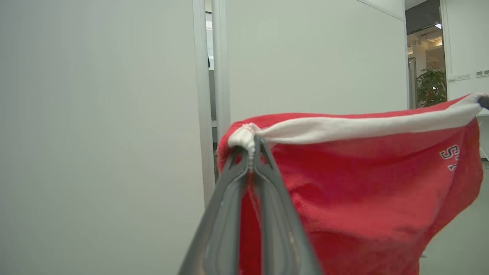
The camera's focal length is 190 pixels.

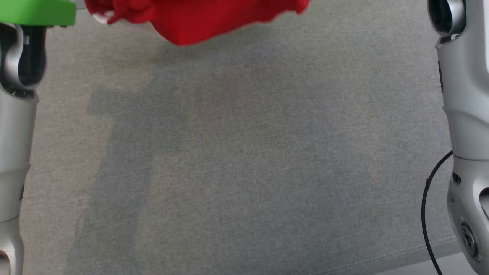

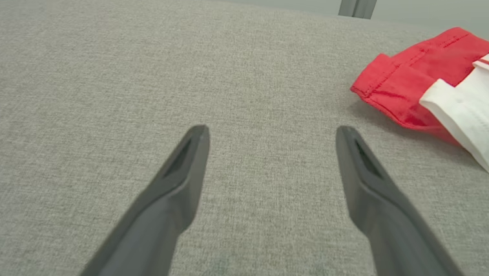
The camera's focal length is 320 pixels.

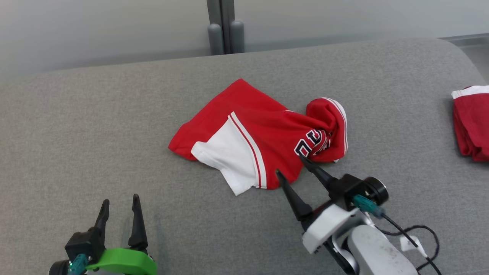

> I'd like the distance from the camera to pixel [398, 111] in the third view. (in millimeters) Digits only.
205
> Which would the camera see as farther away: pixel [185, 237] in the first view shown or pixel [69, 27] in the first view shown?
pixel [185, 237] in the first view shown
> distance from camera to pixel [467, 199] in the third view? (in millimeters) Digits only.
180
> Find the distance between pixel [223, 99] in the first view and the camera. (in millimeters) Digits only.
499
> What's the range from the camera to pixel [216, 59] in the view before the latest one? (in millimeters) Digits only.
268
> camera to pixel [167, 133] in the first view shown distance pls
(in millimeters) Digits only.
437
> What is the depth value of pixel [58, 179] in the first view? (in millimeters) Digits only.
351
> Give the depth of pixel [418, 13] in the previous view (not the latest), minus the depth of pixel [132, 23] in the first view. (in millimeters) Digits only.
238
